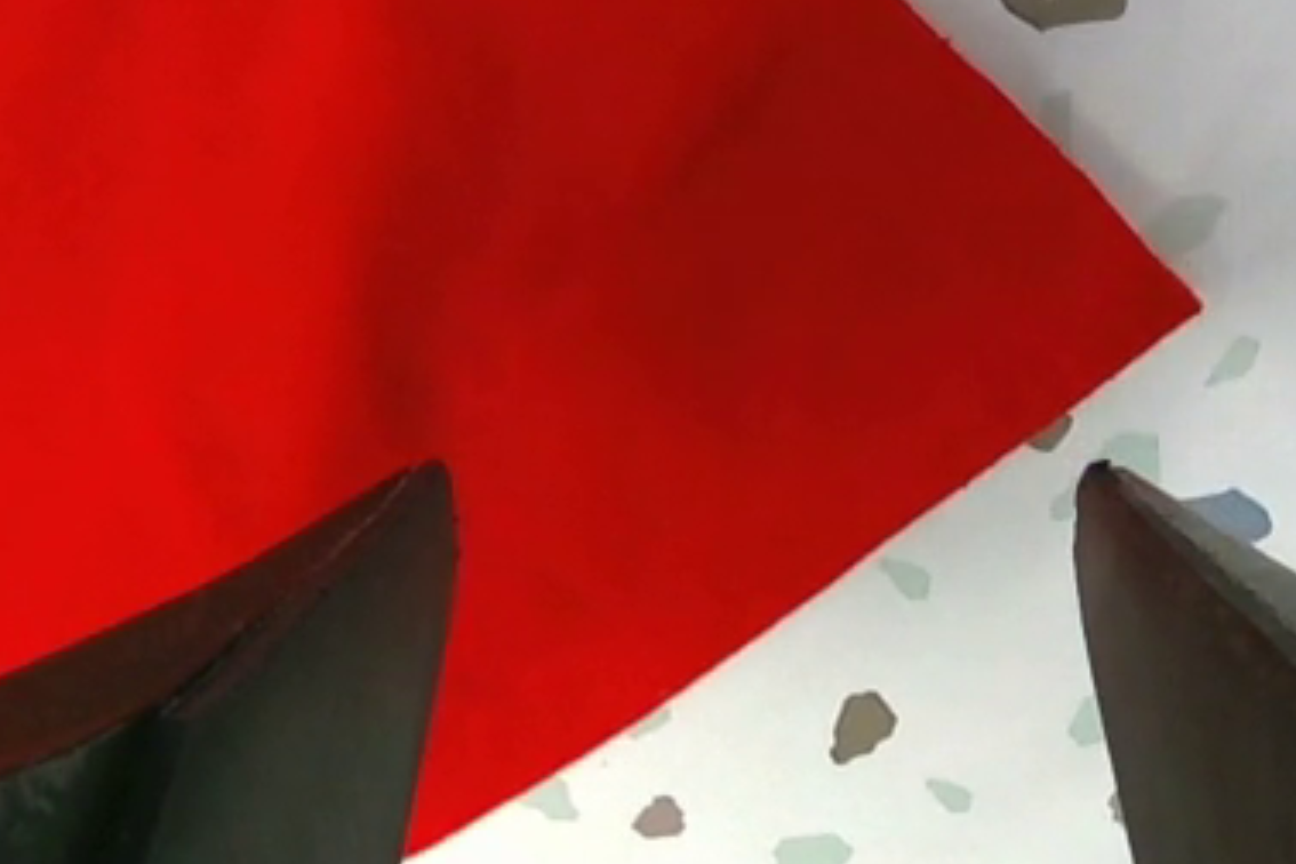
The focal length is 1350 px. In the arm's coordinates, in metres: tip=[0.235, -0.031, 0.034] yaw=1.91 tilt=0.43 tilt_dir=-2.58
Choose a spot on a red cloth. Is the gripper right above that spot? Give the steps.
Red cloth: at (234, 77)
Going straight down, the gripper lands at: (784, 390)
Error right in the image ≈ -0.064 m
Error up in the image ≈ 0.041 m
Image right, in the arm's axes = (cos(yaw), sin(yaw)) = (cos(1.91), sin(1.91)) = (-0.333, 0.943)
Image up, in the arm's axes = (-sin(yaw), cos(yaw)) = (-0.943, -0.333)
Move = error right × image right + error up × image up = -0.064 × (-0.333, 0.943) + 0.041 × (-0.943, -0.333) = (-0.017, -0.074) m
Goal = tip + move = (0.235, -0.031) + (-0.017, -0.074) = (0.218, -0.105) m
Distance to move = √((-0.017)² + (-0.074)²) = 0.076 m
Lined up (within 0.02 m)? 0.076 ≥ 0.02, so no
